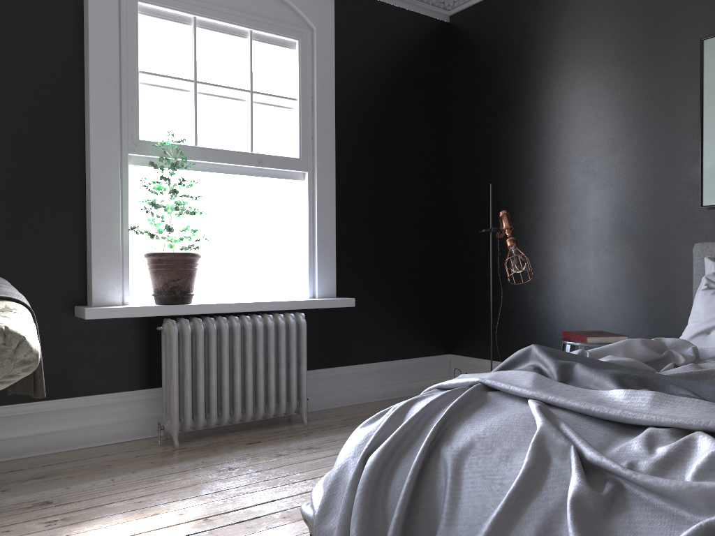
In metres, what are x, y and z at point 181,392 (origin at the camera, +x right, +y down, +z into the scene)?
(-1.16, 0.74, 4.09)

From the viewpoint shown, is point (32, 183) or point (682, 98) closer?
point (32, 183)

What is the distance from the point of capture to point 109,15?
393 cm

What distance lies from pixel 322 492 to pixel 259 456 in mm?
1471

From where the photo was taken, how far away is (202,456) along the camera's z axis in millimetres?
3781

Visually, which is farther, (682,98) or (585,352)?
(682,98)

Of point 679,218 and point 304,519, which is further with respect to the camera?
point 679,218

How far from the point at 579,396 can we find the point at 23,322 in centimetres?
211

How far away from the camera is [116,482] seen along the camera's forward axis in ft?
10.9

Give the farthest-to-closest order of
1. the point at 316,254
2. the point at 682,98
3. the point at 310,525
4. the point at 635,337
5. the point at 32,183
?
the point at 316,254 > the point at 635,337 > the point at 682,98 > the point at 32,183 > the point at 310,525

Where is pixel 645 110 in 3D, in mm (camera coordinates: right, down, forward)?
(1999, -1179, 4296)

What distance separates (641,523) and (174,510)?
7.13 ft

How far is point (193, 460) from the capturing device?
3689 mm

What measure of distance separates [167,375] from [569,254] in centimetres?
310

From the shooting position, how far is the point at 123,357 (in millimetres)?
4137

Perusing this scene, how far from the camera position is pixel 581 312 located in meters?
4.73

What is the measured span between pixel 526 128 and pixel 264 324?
2.69 metres

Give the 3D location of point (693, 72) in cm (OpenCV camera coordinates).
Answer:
(219, -136, 403)

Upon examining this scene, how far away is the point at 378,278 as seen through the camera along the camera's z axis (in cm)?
538

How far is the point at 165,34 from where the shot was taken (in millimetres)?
4192

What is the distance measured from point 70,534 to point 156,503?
430 millimetres

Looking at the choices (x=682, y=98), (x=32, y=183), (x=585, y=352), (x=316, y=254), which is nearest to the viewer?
(x=585, y=352)

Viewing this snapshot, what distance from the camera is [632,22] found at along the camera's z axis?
4.36 meters
